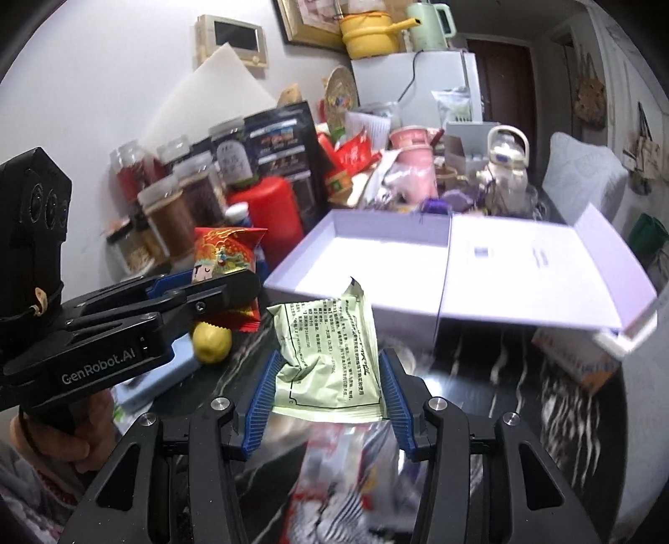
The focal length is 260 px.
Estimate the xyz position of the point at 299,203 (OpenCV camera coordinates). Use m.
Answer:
(-0.056, -0.154, 0.464)

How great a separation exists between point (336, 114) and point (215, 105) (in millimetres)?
342

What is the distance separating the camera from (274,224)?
38.0 cm

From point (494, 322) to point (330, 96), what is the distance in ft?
2.189

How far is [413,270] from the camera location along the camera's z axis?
37.5 centimetres

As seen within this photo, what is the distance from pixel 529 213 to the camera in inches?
12.53

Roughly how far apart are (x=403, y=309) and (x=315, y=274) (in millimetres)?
198

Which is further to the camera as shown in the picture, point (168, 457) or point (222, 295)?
point (222, 295)

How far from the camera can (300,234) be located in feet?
1.399

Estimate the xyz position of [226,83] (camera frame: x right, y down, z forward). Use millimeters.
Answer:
(-236, -465, 422)

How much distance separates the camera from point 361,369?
0.114 metres

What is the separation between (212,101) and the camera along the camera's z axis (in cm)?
41.3

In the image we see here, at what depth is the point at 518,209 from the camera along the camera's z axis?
32.3 cm

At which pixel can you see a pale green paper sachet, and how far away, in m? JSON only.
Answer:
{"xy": [330, 360], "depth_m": 0.119}

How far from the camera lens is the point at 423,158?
441 millimetres

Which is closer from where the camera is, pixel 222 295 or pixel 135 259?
pixel 222 295

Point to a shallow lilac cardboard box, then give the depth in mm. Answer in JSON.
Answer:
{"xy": [293, 268], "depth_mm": 388}

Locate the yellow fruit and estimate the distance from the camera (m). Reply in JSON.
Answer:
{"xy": [211, 341], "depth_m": 0.290}

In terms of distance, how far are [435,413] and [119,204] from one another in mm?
513

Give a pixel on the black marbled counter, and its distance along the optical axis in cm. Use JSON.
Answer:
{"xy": [494, 377], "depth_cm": 22.3}
